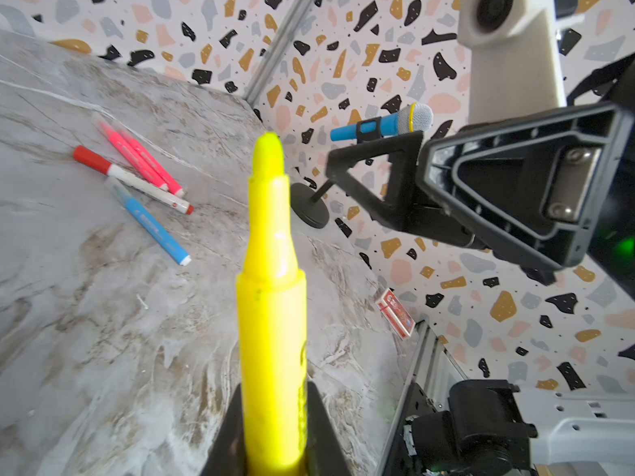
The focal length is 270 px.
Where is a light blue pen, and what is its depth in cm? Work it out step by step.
Position in the image: (135, 208)
Edges: (107, 178), (187, 263)
Size in the image = √((187 − 107)² + (263 − 178)²) = 117 px
Physical size ≈ 13.5 cm
Distance from the camera = focal length × physical size ÷ size in the image = 270 × 13.5 ÷ 117 = 31.2 cm
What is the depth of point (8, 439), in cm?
17.9
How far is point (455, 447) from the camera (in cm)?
33.9
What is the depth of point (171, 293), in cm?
30.6
